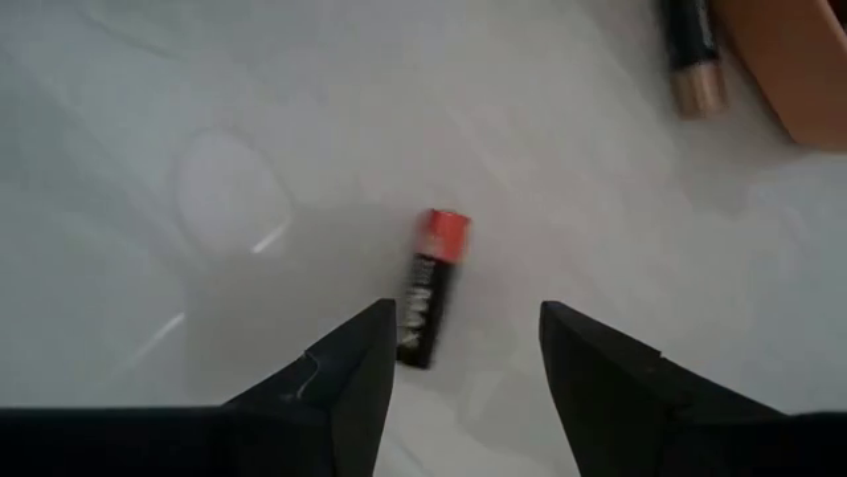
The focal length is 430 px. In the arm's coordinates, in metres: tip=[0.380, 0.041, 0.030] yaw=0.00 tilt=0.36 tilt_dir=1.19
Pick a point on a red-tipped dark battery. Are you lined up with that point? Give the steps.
Red-tipped dark battery: at (442, 236)
Spot straight below the gripper: (446, 296)
Offset right in the picture ≈ -0.001 m
Offset up in the picture ≈ 0.019 m
Picture right, in the arm's axes = (cos(yaw), sin(yaw)) = (cos(0.00), sin(0.00)) = (1.000, 0.000)
Picture up, in the arm's axes = (-sin(yaw), cos(yaw)) = (0.000, 1.000)
Move = offset right × picture right + offset up × picture up = -0.001 × (1.000, 0.000) + 0.019 × (0.000, 1.000) = (-0.001, 0.019) m
New position = tip + move = (0.380, 0.041) + (-0.001, 0.019) = (0.379, 0.060) m
Distance to move = √((-0.001)² + 0.019²) = 0.019 m
Lined up (within 0.02 m)? 0.019 < 0.02, so yes
